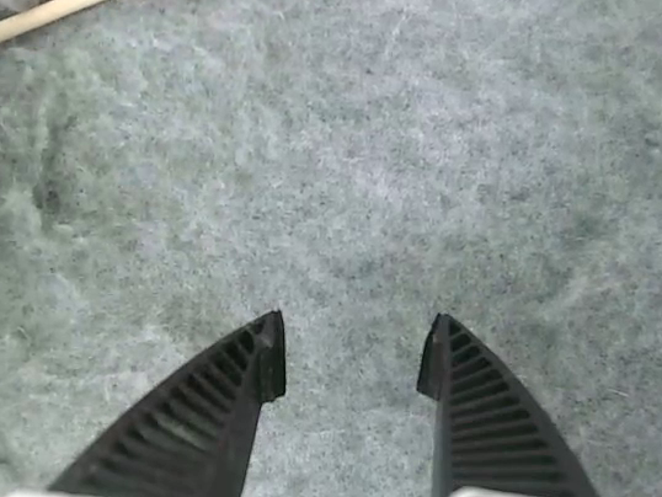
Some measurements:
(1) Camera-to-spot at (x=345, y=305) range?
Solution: 16.8 centimeters
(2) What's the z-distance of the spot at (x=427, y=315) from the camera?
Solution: 16.5 centimeters
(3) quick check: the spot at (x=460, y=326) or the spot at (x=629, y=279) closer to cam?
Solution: the spot at (x=460, y=326)
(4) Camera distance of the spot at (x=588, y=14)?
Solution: 17.2 centimeters
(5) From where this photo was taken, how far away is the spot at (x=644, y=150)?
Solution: 16.5 centimeters
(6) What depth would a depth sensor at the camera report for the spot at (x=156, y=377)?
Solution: 16.9 centimeters
